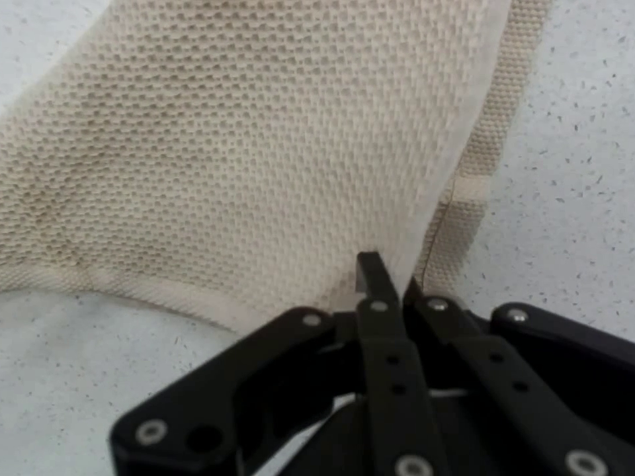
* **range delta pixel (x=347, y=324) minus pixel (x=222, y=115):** -94 mm
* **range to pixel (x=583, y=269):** 263 mm
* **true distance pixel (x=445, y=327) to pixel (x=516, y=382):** 28 mm
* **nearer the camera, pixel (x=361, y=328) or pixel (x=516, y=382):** pixel (x=516, y=382)
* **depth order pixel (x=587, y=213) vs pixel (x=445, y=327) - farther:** pixel (x=587, y=213)
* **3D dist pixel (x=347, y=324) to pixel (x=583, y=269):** 191 mm
